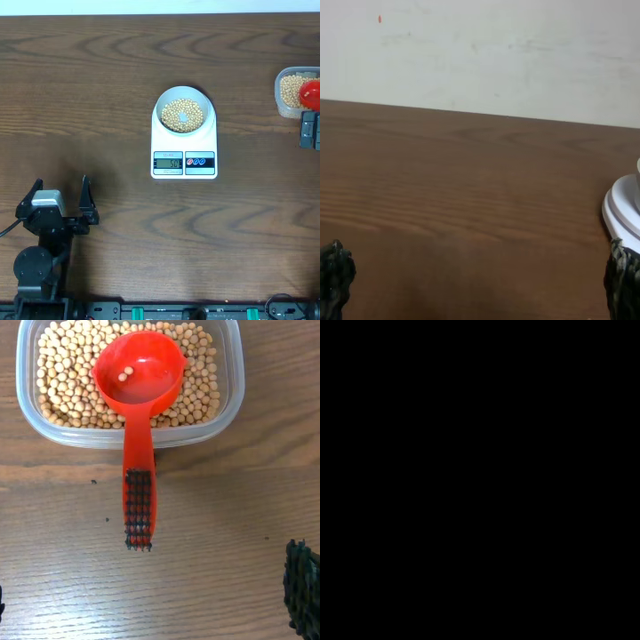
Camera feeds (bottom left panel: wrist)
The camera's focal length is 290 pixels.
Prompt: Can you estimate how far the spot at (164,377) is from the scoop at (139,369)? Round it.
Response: 2 centimeters

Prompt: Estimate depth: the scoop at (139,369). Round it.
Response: 23 centimeters

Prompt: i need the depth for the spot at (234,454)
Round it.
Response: 28 centimeters

